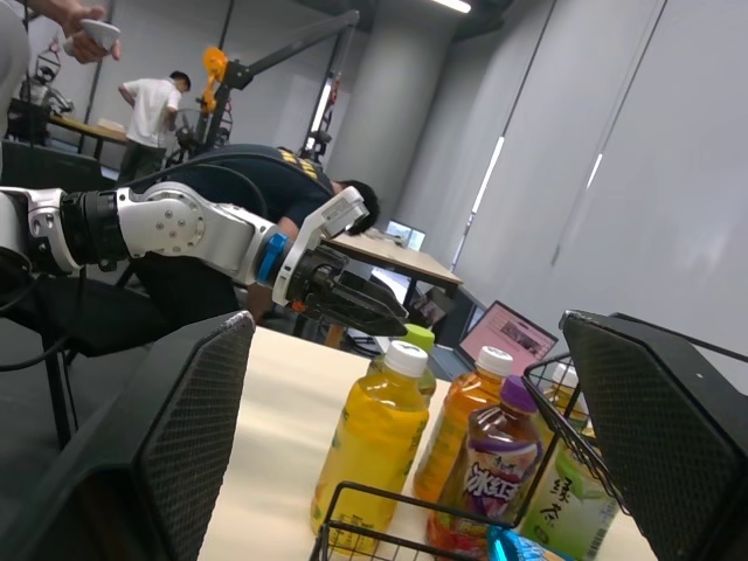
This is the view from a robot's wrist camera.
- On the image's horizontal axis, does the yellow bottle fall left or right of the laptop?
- Left.
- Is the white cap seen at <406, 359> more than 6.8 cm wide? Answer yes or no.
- No.
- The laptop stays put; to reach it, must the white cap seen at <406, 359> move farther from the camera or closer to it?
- Farther.
